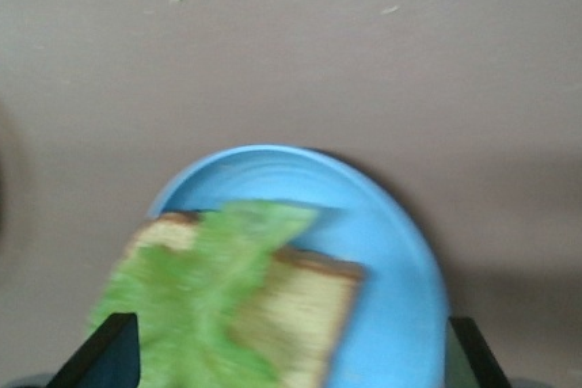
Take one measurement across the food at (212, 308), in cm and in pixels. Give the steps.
Actual size ≈ 13.4 cm
Edge pixels: (114, 274), (333, 352)
Size in pixels = √((333 − 114)² + (352 − 274)²) = 232 px
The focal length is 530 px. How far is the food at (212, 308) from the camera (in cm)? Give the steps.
Distance = focal length × actual size / size in pixels = 530 × 13.4 / 232 = 30.6 cm
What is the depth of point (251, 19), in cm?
31.8
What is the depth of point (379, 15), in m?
0.290
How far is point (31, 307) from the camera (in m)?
0.413
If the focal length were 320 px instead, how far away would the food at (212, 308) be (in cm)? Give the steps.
Distance = focal length × actual size / size in pixels = 320 × 13.4 / 232 = 18.5 cm
